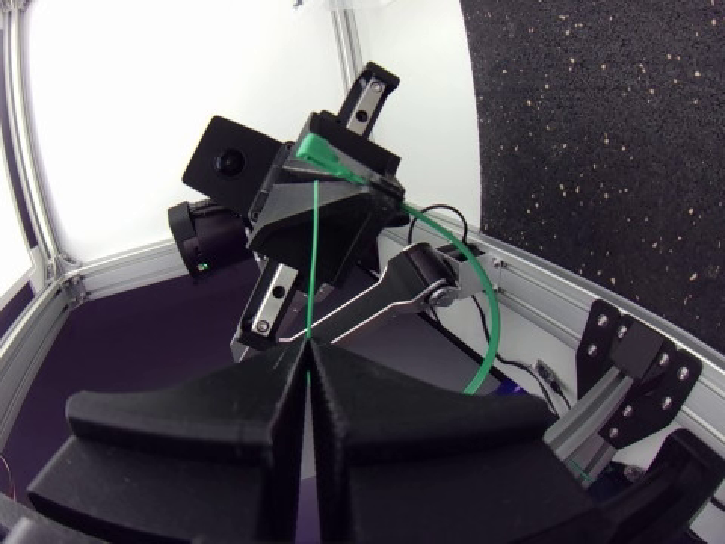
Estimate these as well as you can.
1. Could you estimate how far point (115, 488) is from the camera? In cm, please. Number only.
2.8
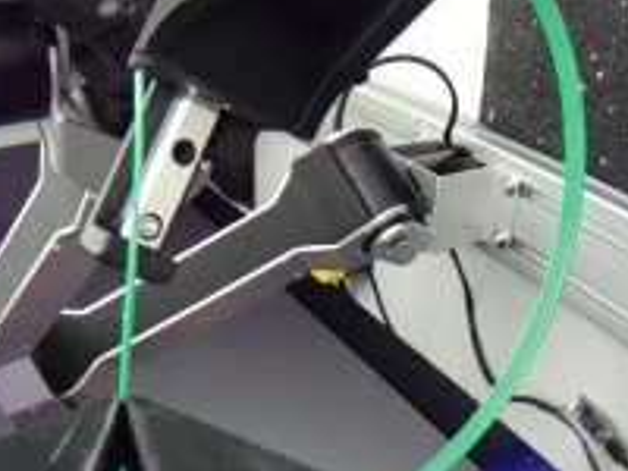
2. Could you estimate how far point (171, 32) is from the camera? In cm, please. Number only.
14.8
